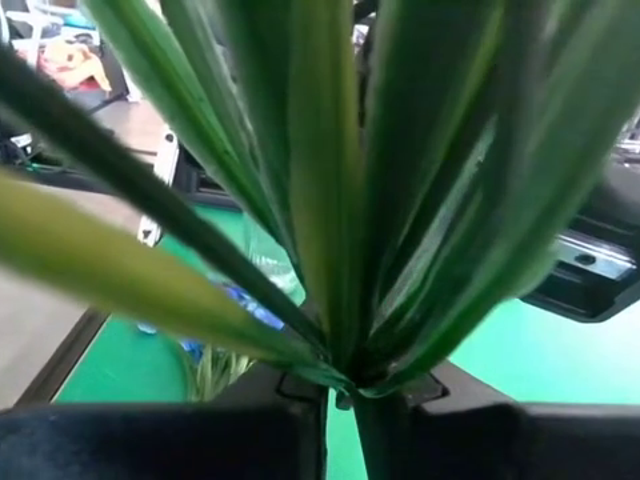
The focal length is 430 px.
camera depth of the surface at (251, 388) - 6.2 cm.
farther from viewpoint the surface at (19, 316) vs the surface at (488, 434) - The surface at (19, 316).
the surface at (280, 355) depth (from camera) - 7.1 cm.
